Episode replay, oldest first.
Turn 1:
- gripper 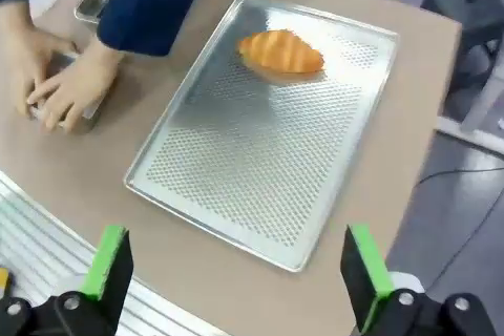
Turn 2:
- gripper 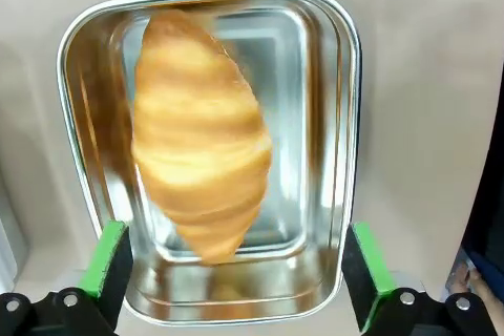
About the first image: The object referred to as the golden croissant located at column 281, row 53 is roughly 13 centimetres long.
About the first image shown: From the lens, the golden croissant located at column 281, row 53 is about 58 centimetres away.
